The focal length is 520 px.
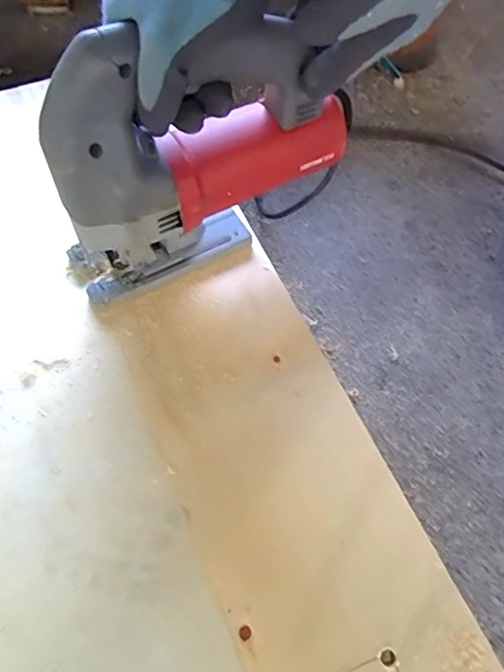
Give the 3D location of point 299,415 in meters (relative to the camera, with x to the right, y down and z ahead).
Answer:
(0.036, 0.062, 0.399)

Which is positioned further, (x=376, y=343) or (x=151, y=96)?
(x=376, y=343)

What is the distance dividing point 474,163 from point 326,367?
412mm

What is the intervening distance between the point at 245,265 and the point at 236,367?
4.02 inches

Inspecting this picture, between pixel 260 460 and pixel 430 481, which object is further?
pixel 430 481

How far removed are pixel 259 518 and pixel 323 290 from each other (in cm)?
28.3

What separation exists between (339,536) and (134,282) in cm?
26.1

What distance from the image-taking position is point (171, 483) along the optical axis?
37.1 centimetres

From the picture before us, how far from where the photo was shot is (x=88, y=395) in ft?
1.317

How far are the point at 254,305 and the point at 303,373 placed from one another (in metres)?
0.078

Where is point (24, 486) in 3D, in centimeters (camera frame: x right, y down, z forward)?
(-16.1, 10.7, 36.6)

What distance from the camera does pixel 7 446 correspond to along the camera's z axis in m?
0.381

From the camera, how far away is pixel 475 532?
17.69 inches

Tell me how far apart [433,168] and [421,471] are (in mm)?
391

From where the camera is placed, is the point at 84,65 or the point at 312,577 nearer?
the point at 84,65

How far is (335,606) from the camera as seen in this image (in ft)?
1.107

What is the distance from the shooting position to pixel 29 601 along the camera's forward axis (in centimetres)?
33.2

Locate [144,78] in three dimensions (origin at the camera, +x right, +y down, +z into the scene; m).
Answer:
(-0.060, -0.143, 0.287)

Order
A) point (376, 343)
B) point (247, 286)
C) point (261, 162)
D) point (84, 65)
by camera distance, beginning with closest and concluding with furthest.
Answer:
point (84, 65)
point (261, 162)
point (247, 286)
point (376, 343)

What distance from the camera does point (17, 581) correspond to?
337 millimetres

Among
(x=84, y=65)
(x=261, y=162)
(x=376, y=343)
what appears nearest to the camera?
(x=84, y=65)

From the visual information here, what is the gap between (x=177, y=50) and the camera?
0.899ft

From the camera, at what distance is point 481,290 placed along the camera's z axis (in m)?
0.569
